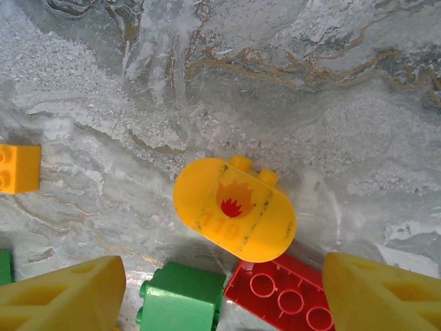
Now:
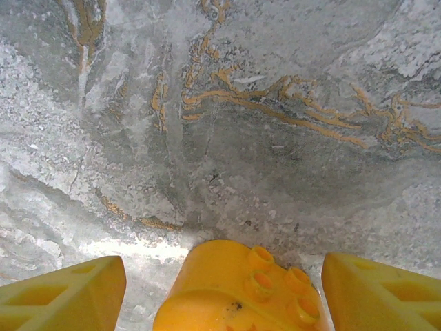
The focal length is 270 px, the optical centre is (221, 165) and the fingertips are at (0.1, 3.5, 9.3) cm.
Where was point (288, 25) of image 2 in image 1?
[245, 19]
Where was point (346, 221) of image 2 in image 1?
[290, 136]
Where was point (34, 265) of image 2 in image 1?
[83, 191]
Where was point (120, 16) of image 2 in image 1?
[149, 22]
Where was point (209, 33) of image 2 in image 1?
[200, 27]
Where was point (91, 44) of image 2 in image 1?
[132, 39]
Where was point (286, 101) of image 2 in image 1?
[246, 62]
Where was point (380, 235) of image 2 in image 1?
[313, 144]
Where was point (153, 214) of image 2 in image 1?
[165, 143]
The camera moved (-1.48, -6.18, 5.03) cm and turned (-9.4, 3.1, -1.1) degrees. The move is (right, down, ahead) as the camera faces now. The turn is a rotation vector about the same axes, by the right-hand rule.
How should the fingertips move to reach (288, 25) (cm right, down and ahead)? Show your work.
In image 1: (245, 19)
Lens distortion: small
With the camera's turn undone = (245, 19) rotated by (9.4, -3.1, 1.1) degrees = (236, -43)
Parallax in y = -43 - 25 = -68 px
Pixels from centre = -43 - 165 = -208 px
Depth = (focal length * move down - pixels from centre * move ahead) / parallax = (270 * (-6.18) - (-208) * 5.03) / (-68) = (-1668.6 - (-1046.24)) / (-68) = -622.36 / (-68) = 9.2 cm
Right of the camera = (x - centre x) * depth / focal length = (288 - 221) * 9.2 / 270 = 2.3 cm
Down from the camera = (y - centre y) * depth / focal length = (25 - 165) * 9.2 / 270 = -4.8 cm
Offset = (right, down, depth) - fingertips = (2.3, -4.8, 9.2) - (0.1, 3.5, 9.3) = (2.2, -8.3, -0.1) cm
Between the fingers? no
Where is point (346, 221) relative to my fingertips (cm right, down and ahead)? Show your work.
In image 1: (290, 136)
Lens distortion: small
With the camera's turn undone = (290, 136) rotated by (9.4, -3.1, 1.1) degrees = (277, 92)
Parallax in y = 92 - 221 = -129 px
Pixels from centre = 92 - 165 = -73 px
Depth = (focal length * move down - pixels from centre * move ahead) / parallax = (270 * (-6.18) - (-73) * 5.03) / (-129) = (-1668.6 - (-367.19)) / (-129) = -1301.41 / (-129) = 10.1 cm
Right of the camera = (x - centre x) * depth / focal length = (346 - 221) * 10.1 / 270 = 4.7 cm
Down from the camera = (y - centre y) * depth / focal length = (221 - 165) * 10.1 / 270 = 2.1 cm
Offset = (right, down, depth) - fingertips = (4.7, 2.1, 10.1) - (0.1, 3.5, 9.3) = (4.6, -1.4, 0.8) cm
Between the fingers? maybe
